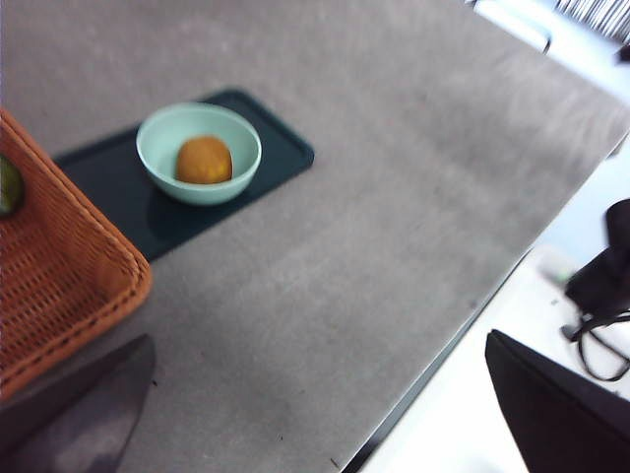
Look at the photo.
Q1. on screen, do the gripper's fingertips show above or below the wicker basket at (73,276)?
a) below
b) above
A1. a

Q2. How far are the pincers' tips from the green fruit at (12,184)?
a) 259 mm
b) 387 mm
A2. b

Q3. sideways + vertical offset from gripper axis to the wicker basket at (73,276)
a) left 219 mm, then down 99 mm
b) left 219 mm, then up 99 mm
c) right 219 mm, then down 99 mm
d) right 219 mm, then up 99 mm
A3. a

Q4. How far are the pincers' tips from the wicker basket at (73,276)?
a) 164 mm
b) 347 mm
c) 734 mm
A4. b

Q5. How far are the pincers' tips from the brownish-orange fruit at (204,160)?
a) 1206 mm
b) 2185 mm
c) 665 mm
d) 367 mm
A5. d

